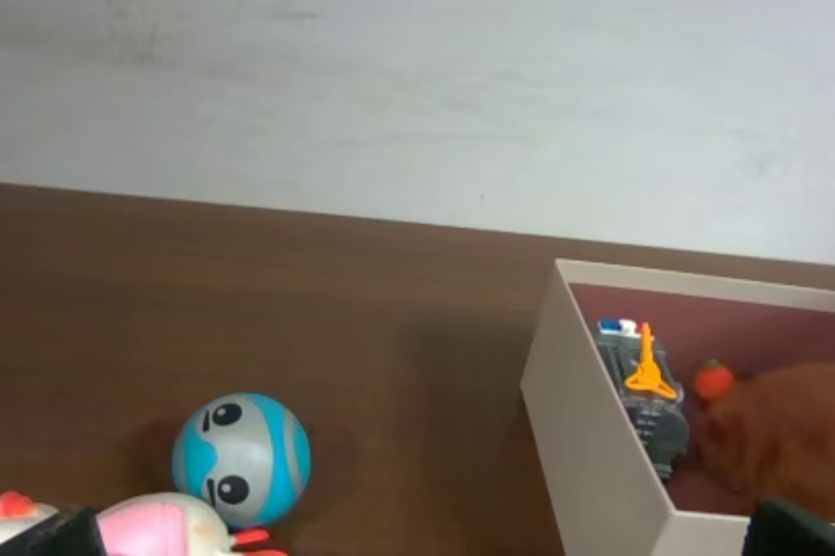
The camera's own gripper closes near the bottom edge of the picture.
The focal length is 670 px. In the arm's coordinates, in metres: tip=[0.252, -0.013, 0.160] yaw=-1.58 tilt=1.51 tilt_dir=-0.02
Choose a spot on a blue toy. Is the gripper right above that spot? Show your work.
Blue toy: at (241, 462)
Spot straight below the gripper: below the picture
Gap right in the picture ~ -0.058 m
Gap up in the picture ~ 0.137 m
Picture right, in the arm's axes = (cos(yaw), sin(yaw)) = (cos(-1.58), sin(-1.58)) = (-0.009, -1.000)
Picture up, in the arm's axes = (-sin(yaw), cos(yaw)) = (1.000, -0.009)
Move = gap right * picture right + gap up * picture up = -0.058 * (-0.009, -1.000) + 0.137 * (1.000, -0.009) = (0.138, 0.057) m
Goal = tip + move = (0.252, -0.013) + (0.138, 0.057) = (0.390, 0.044) m
Length of the move = sqrt(0.138**2 + 0.057**2) = 0.149 m
Lined up (within 0.02 m)? 0.149 >= 0.02, so no
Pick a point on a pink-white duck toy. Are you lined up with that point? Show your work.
Pink-white duck toy: at (169, 540)
Spot straight below the gripper: below the picture
Gap right in the picture ~ -0.073 m
Gap up in the picture ~ 0.096 m
Picture right, in the arm's axes = (cos(yaw), sin(yaw)) = (cos(-1.58), sin(-1.58)) = (-0.009, -1.000)
Picture up, in the arm's axes = (-sin(yaw), cos(yaw)) = (1.000, -0.009)
Move = gap right * picture right + gap up * picture up = -0.073 * (-0.009, -1.000) + 0.096 * (1.000, -0.009) = (0.097, 0.072) m
Goal = tip + move = (0.252, -0.013) + (0.097, 0.072) = (0.349, 0.059) m
Length of the move = sqrt(0.097**2 + 0.072**2) = 0.121 m
Lined up (within 0.02 m)? 0.121 >= 0.02, so no
